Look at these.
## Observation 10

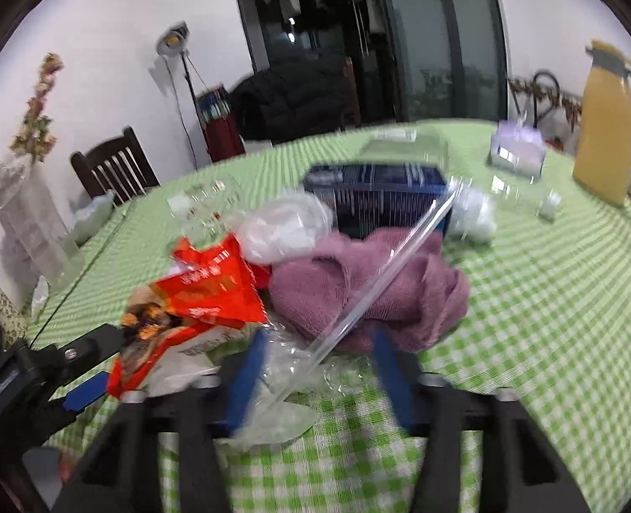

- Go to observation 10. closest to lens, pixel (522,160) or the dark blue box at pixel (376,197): the dark blue box at pixel (376,197)
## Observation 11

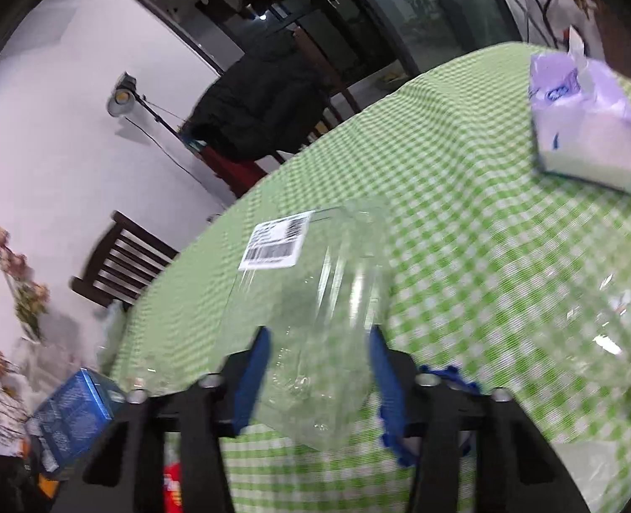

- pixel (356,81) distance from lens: 271 cm
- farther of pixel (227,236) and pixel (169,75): pixel (169,75)
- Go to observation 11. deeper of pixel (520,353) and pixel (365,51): pixel (365,51)
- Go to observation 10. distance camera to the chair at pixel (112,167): 67 cm
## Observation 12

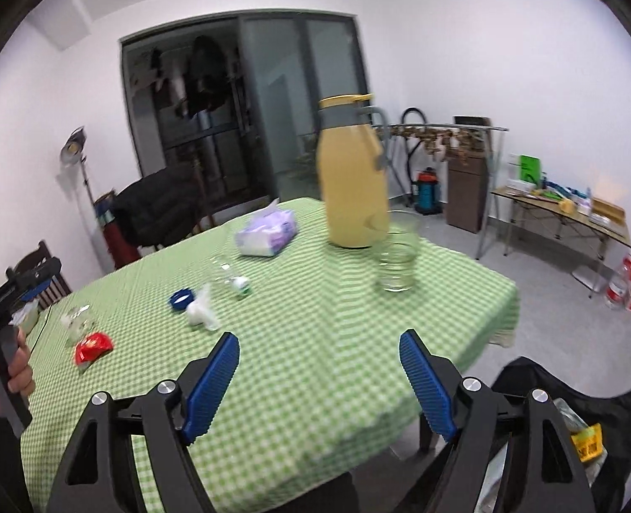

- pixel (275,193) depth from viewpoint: 233 cm
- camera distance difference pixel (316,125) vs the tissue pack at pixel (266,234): 172 cm
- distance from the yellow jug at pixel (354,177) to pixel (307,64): 225 cm
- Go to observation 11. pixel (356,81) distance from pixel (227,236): 324 cm
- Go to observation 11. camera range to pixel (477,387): 10 cm
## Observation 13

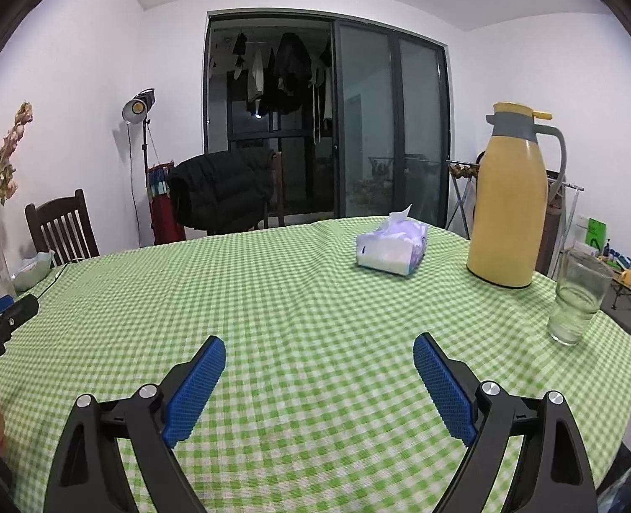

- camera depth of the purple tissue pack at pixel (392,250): 40 cm
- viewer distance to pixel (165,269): 46 cm
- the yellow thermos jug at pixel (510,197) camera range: 31 cm
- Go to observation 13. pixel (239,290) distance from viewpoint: 38 cm
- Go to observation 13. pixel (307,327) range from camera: 29 cm
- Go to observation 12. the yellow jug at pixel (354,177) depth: 46 cm
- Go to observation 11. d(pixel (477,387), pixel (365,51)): 343 cm
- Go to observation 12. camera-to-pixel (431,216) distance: 244 cm
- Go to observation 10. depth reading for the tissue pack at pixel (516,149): 30 cm
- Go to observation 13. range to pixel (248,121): 312 cm
